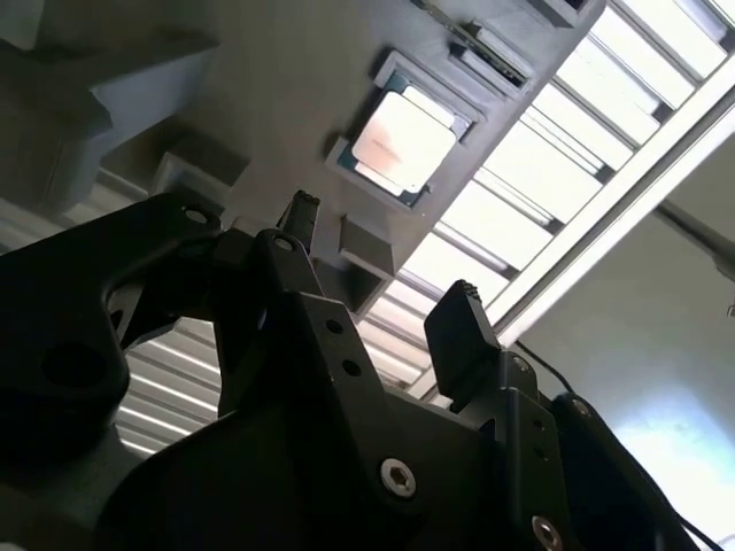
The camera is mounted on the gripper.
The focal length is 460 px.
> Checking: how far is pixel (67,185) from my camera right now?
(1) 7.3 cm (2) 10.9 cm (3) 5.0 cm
(2) 10.9 cm
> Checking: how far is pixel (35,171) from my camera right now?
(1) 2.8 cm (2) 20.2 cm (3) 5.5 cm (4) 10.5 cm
(4) 10.5 cm
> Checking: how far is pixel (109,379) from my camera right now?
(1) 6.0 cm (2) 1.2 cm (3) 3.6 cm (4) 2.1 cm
(1) 6.0 cm
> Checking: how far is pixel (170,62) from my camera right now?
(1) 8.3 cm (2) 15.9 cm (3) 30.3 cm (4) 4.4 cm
(2) 15.9 cm
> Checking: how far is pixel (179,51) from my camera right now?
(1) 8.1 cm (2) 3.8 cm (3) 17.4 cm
(3) 17.4 cm
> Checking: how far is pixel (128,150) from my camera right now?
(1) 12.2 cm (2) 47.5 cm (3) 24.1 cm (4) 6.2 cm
(3) 24.1 cm
